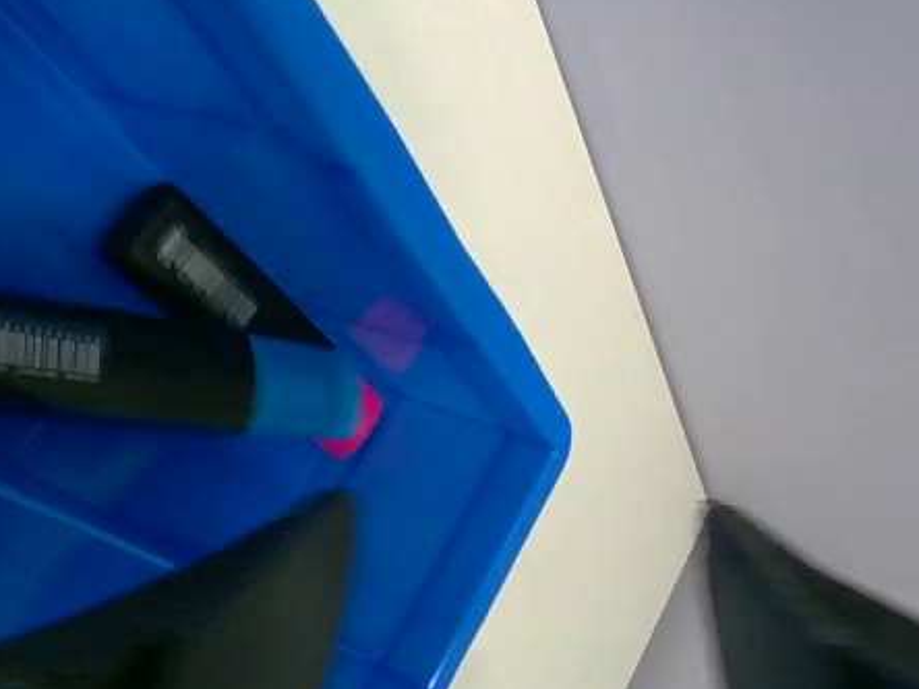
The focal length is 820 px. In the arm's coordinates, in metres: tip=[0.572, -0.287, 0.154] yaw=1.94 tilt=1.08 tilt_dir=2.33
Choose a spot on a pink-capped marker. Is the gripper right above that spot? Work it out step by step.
Pink-capped marker: pixel (214, 274)
Where the gripper would land: (171, 387)
Error right in the picture ≈ 0.028 m
Error up in the picture ≈ 0.016 m
Picture right, in the arm's axes = (cos(yaw), sin(yaw)) = (cos(1.94), sin(1.94)) = (-0.361, 0.933)
Picture up, in the arm's axes = (-sin(yaw), cos(yaw)) = (-0.933, -0.361)
Move = error right × picture right + error up × picture up = 0.028 × (-0.361, 0.933) + 0.016 × (-0.933, -0.361) = (-0.025, 0.020) m
Target = tip + move = (0.572, -0.287) + (-0.025, 0.020) = (0.547, -0.267) m
Distance to move = √((-0.025)² + 0.020²) = 0.032 m
Lined up (within 0.02 m)? 0.032 ≥ 0.02, so no
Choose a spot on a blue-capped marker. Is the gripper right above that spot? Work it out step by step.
Blue-capped marker: pixel (100, 356)
Where the gripper would land: (171, 387)
Error right in the picture ≈ -0.013 m
Error up in the picture ≈ 0.013 m
Picture right, in the arm's axes = (cos(yaw), sin(yaw)) = (cos(1.94), sin(1.94)) = (-0.361, 0.933)
Picture up, in the arm's axes = (-sin(yaw), cos(yaw)) = (-0.933, -0.361)
Move = error right × picture right + error up × picture up = -0.013 × (-0.361, 0.933) + 0.013 × (-0.933, -0.361) = (-0.007, -0.017) m
Target = tip + move = (0.572, -0.287) + (-0.007, -0.017) = (0.565, -0.304) m
Distance to move = √((-0.007)² + (-0.017)²) = 0.018 m
Lined up (within 0.02 m)? 0.018 < 0.02, so yes
